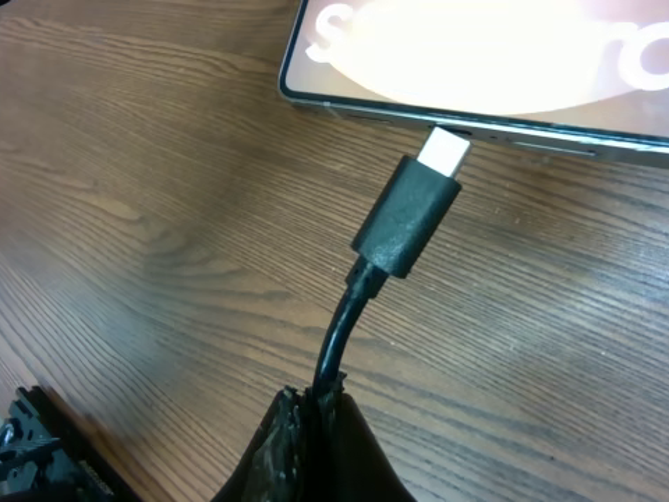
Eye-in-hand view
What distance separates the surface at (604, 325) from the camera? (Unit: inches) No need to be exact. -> 9 inches.
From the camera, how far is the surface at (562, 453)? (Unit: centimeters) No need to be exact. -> 23 centimeters.
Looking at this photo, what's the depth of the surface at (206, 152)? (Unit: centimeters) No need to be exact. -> 39 centimeters.
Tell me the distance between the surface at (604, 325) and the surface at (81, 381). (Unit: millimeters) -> 428 millimeters.
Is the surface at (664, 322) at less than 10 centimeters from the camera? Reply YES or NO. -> NO.
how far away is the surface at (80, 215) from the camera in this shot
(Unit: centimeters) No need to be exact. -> 46 centimeters.
